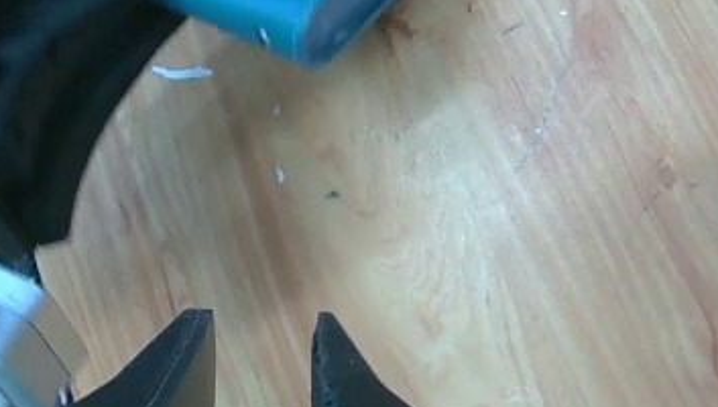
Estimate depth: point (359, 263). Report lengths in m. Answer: 0.321 m
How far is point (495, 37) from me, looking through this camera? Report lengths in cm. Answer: 30.7 cm
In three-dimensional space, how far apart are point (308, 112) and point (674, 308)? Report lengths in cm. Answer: 15.0 cm
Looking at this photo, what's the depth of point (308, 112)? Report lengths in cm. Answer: 34.0 cm
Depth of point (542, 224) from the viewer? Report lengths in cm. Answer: 29.1 cm
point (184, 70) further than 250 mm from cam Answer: Yep
